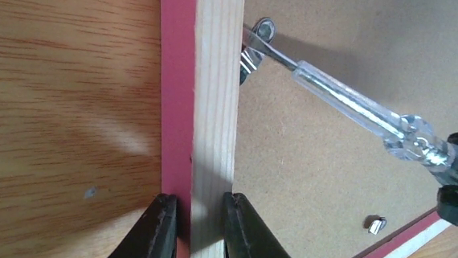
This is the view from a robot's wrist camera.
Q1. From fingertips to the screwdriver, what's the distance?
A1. roughly 64 mm

